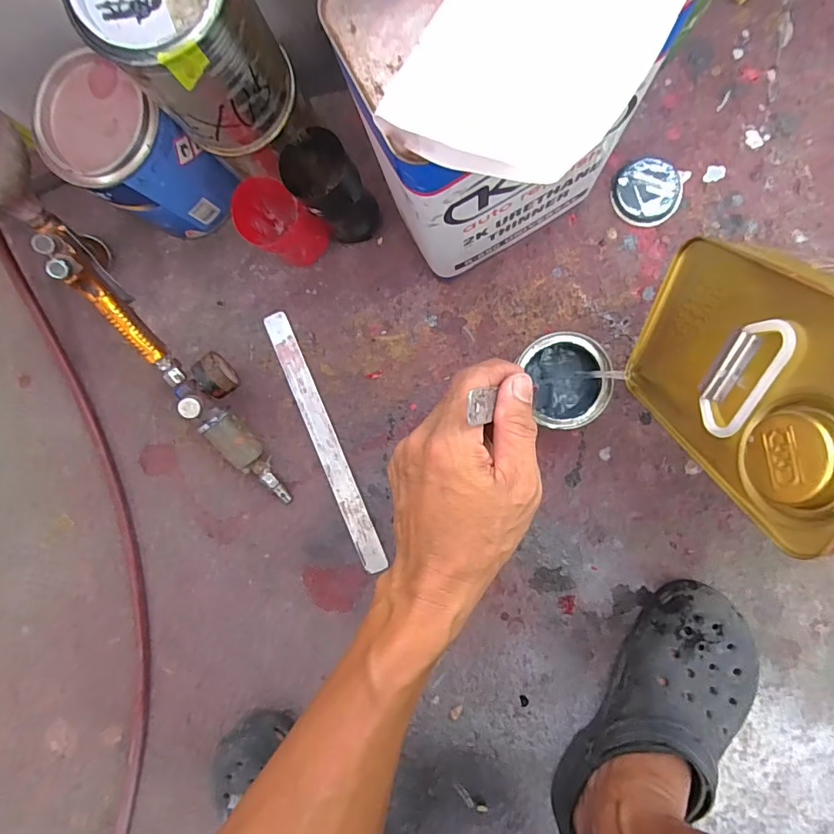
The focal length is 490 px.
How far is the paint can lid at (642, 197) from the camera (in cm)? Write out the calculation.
Endpoints: (610, 193), (683, 192)
Real size ≈ 6.8 cm
Size in the image = √((683 − 610)² + (193 − 192)²) = 73 px
Distance = focal length × real size ÷ size in the image = 490 × 6.8 ÷ 73 = 45.6 cm
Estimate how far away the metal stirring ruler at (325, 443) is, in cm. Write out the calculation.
Endpoints: (272, 313), (379, 572)
Real size ≈ 28.8 cm
Size in the image = √((379 − 272)² + (572 − 313)²) = 280 px
Distance = focal length × real size ÷ size in the image = 490 × 28.8 ÷ 280 = 50.4 cm
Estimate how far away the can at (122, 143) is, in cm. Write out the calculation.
Endpoints: (43, 77), (213, 233)
Real size ≈ 21.1 cm
Size in the image = √((213 − 43)² + (233 − 77)²) = 231 px
Distance = focal length × real size ÷ size in the image = 490 × 21.1 ÷ 231 = 44.8 cm
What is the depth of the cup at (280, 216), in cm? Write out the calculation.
Endpoints: (237, 186), (317, 261)
Real size ≈ 9.8 cm
Size in the image = √((317 − 237)² + (261 − 186)²) = 110 px
Distance = focal length × real size ÷ size in the image = 490 × 9.8 ÷ 110 = 43.7 cm
